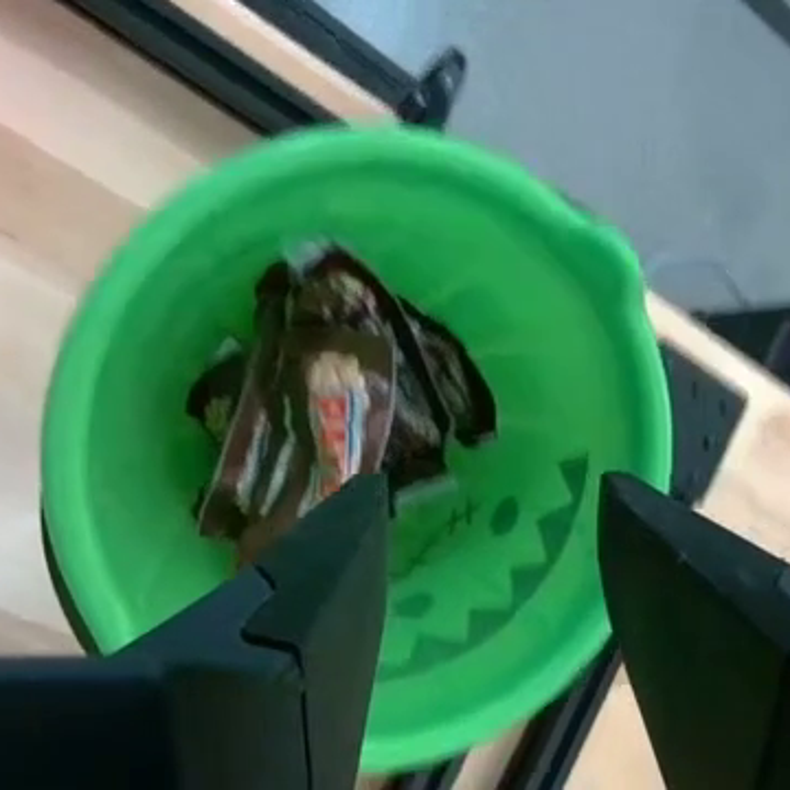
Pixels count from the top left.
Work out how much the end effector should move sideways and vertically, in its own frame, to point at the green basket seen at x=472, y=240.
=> 0.1 centimeters left, then 2.2 centimeters up
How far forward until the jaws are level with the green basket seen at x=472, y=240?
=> approx. 12.5 centimeters
